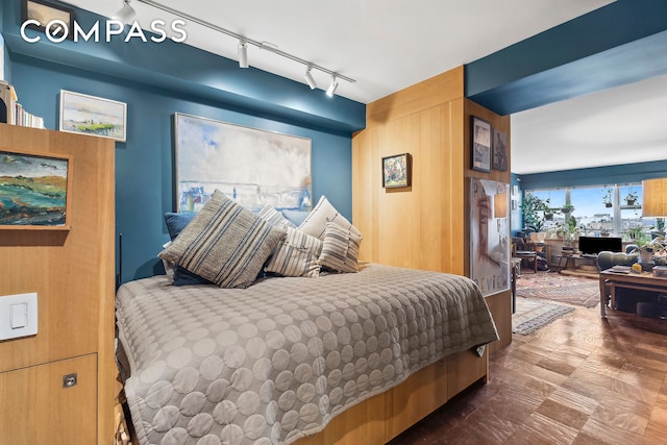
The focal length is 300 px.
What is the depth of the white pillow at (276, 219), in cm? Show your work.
Edges: (262, 207), (294, 228)
Physical size ≈ 32.3 cm
Size in the image = √((294 − 262)² + (228 − 207)²) = 38 px
Depth = focal length × physical size / size in the image = 300 × 32.3 / 38 = 255.0 cm
